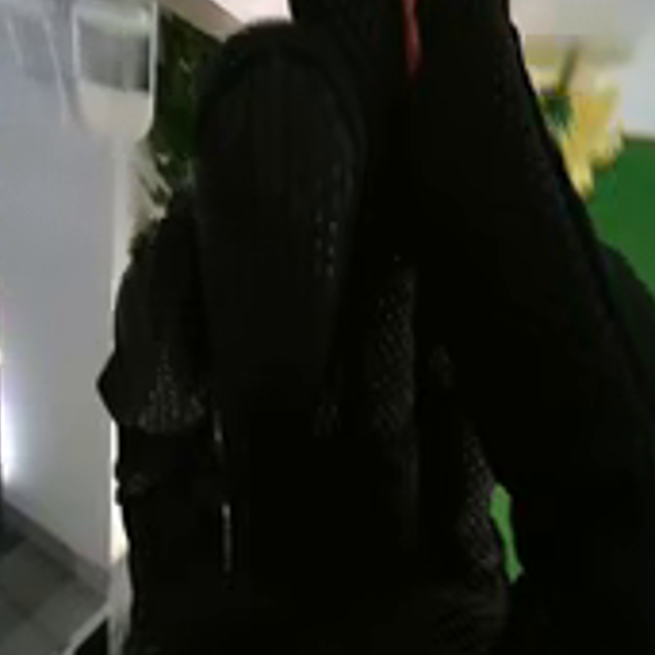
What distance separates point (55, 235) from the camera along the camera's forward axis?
2716 millimetres

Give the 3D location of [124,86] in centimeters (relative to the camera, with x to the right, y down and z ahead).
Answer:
(-115.9, -77.4, 243.1)

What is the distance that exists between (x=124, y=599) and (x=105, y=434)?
76.7 cm

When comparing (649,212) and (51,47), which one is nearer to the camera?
(649,212)

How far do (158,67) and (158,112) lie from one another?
0.513 ft

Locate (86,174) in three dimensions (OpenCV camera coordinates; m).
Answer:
(-1.485, -0.529, 2.608)

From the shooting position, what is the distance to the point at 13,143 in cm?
272.5

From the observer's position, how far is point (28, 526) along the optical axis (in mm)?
3066

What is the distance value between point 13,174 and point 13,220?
0.561ft

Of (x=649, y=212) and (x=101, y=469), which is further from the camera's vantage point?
(x=101, y=469)

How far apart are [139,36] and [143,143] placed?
16.42 inches

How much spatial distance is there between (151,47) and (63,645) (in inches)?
85.19

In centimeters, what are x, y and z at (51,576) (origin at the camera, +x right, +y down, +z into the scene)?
(-196.7, 99.9, 298.7)

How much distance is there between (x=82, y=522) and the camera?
2.92m

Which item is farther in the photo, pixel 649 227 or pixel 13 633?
pixel 13 633

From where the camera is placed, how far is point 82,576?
2.98 m

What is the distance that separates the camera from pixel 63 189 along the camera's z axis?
8.733 feet

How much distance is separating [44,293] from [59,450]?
618 millimetres

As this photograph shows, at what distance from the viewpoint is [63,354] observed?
280.9 centimetres

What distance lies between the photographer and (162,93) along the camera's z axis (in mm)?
2679

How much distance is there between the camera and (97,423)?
2.79 m
